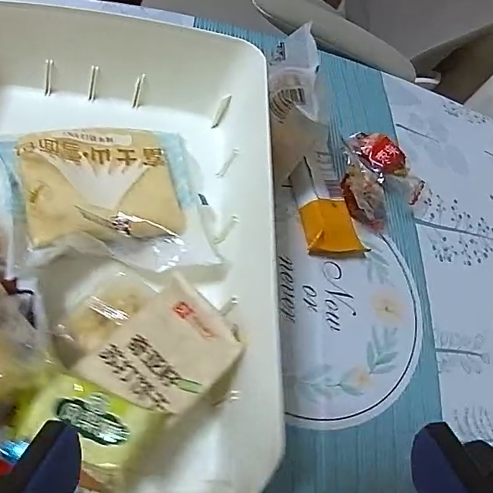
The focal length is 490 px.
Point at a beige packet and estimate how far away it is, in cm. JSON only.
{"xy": [175, 347], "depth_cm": 26.4}
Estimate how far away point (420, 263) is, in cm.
42.5
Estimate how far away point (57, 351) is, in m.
0.269
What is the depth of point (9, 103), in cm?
34.3
